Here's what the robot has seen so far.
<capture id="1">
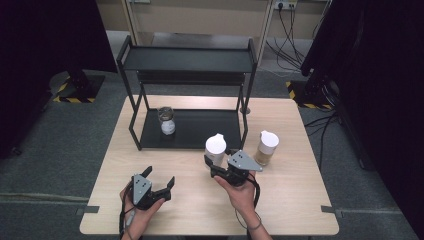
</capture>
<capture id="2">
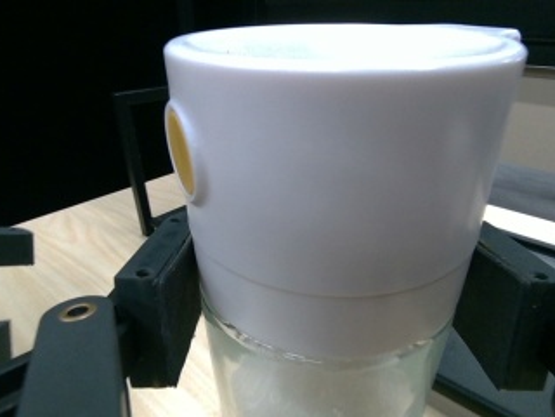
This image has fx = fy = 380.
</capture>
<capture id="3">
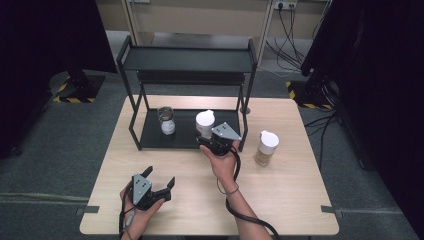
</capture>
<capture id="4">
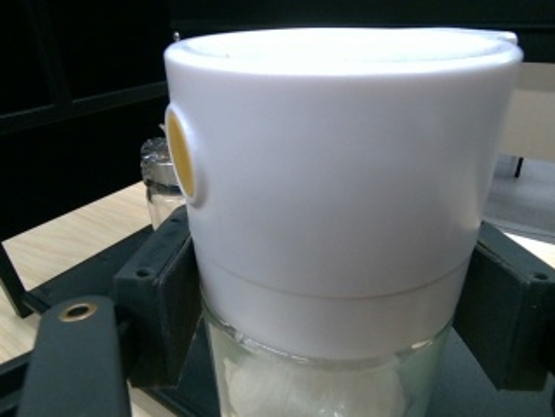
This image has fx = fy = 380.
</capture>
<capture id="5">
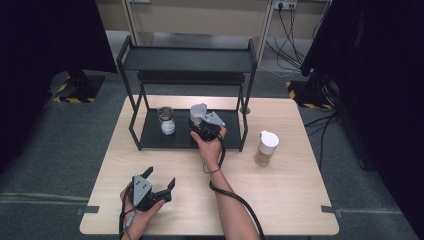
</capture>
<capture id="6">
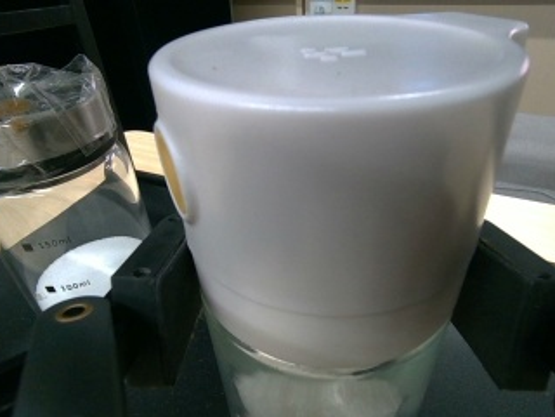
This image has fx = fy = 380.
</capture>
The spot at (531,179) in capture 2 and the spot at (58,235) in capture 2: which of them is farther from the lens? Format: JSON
{"value": "spot at (531,179) in capture 2"}
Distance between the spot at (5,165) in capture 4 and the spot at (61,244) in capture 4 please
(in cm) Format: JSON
{"value_cm": 44.0}
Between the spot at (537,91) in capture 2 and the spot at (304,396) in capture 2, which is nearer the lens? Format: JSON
{"value": "spot at (304,396) in capture 2"}
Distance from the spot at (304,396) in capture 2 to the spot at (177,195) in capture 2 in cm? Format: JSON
{"value_cm": 42.0}
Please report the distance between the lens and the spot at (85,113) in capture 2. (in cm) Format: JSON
{"value_cm": 79.1}
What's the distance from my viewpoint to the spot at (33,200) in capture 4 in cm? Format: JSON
{"value_cm": 72.8}
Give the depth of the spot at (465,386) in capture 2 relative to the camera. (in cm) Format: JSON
{"value_cm": 20.9}
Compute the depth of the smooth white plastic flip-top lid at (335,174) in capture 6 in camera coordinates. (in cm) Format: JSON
{"value_cm": 4.0}
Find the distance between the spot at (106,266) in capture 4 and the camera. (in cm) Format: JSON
{"value_cm": 30.7}
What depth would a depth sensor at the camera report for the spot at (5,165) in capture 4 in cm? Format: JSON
{"value_cm": 68.1}
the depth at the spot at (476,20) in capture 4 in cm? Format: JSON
{"value_cm": 20.9}
